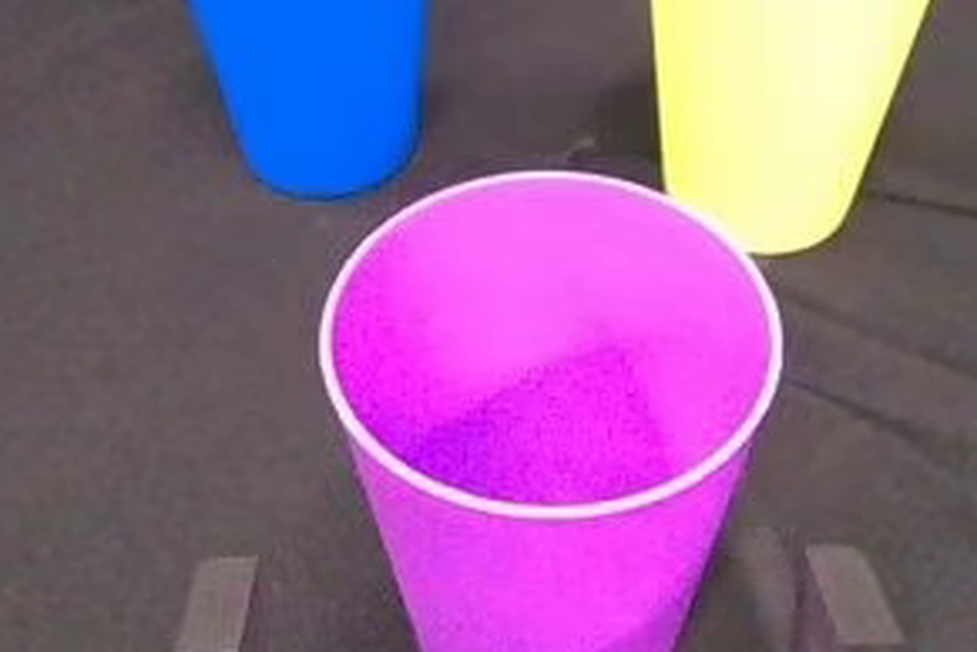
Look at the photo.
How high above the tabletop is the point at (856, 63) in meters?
Its height is 0.060 m.
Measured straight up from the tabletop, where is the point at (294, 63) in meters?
Its height is 0.046 m.
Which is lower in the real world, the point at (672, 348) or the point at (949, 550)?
It's the point at (949, 550).
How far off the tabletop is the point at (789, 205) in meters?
Its height is 0.018 m.
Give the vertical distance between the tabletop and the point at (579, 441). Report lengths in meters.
Its height is 0.027 m.
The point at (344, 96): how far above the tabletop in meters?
It's 0.033 m up.
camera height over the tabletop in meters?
The camera is at 0.219 m.
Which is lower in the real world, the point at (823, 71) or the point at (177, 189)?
The point at (177, 189) is lower.
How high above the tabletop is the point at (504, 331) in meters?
Its height is 0.053 m.
